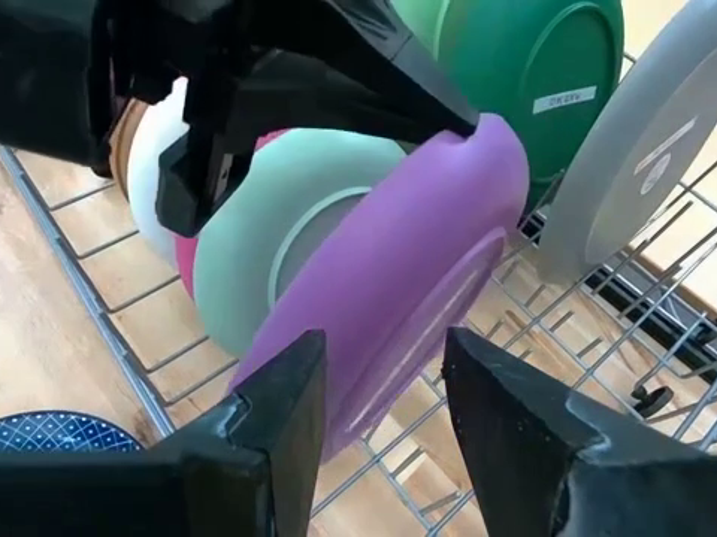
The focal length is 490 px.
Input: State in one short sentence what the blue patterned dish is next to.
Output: The blue patterned dish is next to the wire rack.
Input: distance from camera to the purple plate at (384,305)? In cm, please. No need to be exact. Write numbers in words.
Output: thirteen centimetres
Input: From this vantage point, how far off is the pale green dish at (274,224)? In cm, please. No need to be exact. Write numbers in words.
Output: twenty-nine centimetres
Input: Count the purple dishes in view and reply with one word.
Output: One
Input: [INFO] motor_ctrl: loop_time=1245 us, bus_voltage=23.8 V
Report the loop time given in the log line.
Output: 1245 us
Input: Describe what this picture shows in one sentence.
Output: Black gripper fingers are around a purple dish in a wire rack that holds several other colourful dishes on a wooden surface.
